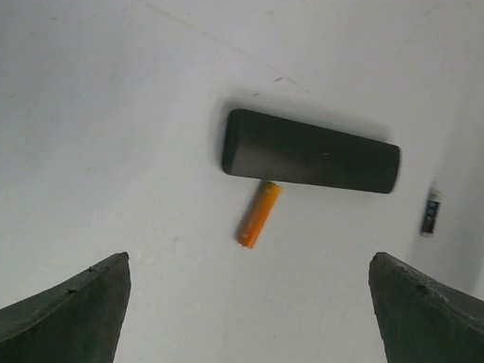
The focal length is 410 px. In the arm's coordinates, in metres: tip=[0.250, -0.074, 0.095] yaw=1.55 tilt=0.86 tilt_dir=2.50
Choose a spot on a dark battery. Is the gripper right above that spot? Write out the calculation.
Dark battery: pixel (434, 196)
Spot straight below the gripper: (160, 220)
Error right in the picture ≈ 0.259 m
Error up in the picture ≈ -0.011 m (measured in the arm's xy plane; from this camera angle, the point appears above the landing spot)
Picture right, in the arm's axes = (cos(yaw), sin(yaw)) = (cos(1.55), sin(1.55)) = (0.021, 1.000)
Picture up, in the arm's axes = (-sin(yaw), cos(yaw)) = (-1.000, 0.021)
Move = error right × picture right + error up × picture up = 0.259 × (0.021, 1.000) + (-0.011) × (-1.000, 0.021) = (0.016, 0.259) m
Goal = tip + move = (0.250, -0.074) + (0.016, 0.259) = (0.266, 0.185) m
Length of the move = √(0.016² + 0.259²) = 0.259 m
Lined up (within 0.02 m)? 0.259 ≥ 0.02, so no
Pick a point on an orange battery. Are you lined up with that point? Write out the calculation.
Orange battery: pixel (269, 189)
Spot straight below the gripper: (160, 220)
Error right in the picture ≈ 0.069 m
Error up in the picture ≈ 0.012 m
Picture right, in the arm's axes = (cos(yaw), sin(yaw)) = (cos(1.55), sin(1.55)) = (0.021, 1.000)
Picture up, in the arm's axes = (-sin(yaw), cos(yaw)) = (-1.000, 0.021)
Move = error right × picture right + error up × picture up = 0.069 × (0.021, 1.000) + 0.012 × (-1.000, 0.021) = (-0.011, 0.069) m
Goal = tip + move = (0.250, -0.074) + (-0.011, 0.069) = (0.239, -0.005) m
Length of the move = √((-0.011)² + 0.069²) = 0.070 m
Lined up (within 0.02 m)? 0.070 ≥ 0.02, so no
